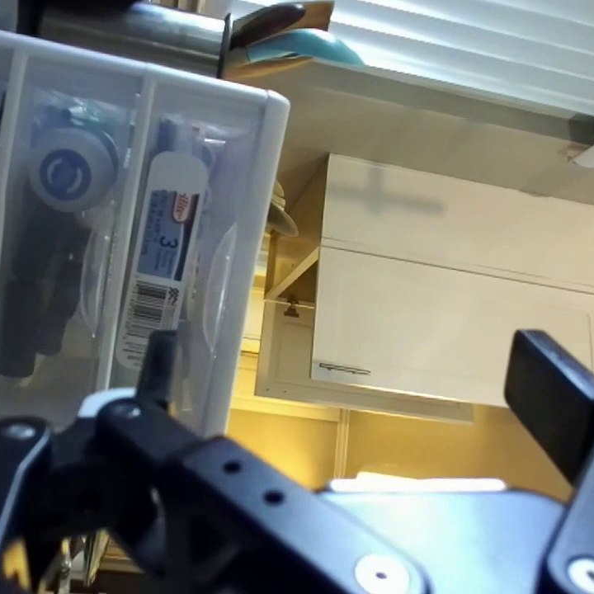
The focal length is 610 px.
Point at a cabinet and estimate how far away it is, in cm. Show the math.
Pixel: (463, 319)
Edges: (430, 403), (455, 179)
Apparent size = sqrt((455 - 430)^2 + (403 - 179)^2) = 225 px
Real size: about 71.6 cm
Distance = focal length * real size / apparent size = 610 * 71.6 / 225 = 194.1 cm
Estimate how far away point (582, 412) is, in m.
0.13
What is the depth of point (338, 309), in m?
1.81
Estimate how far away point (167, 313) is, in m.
0.27
